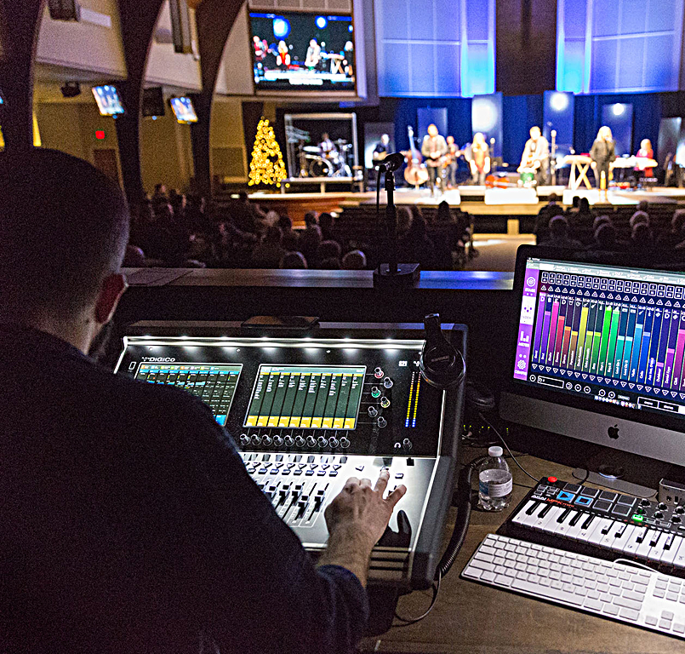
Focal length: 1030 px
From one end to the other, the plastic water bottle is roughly sixteen centimetres.
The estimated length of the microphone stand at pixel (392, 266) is thirty-six centimetres.
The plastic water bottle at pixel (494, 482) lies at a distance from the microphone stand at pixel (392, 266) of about seventy-six centimetres.
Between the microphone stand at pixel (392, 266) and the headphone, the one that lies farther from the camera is the microphone stand.
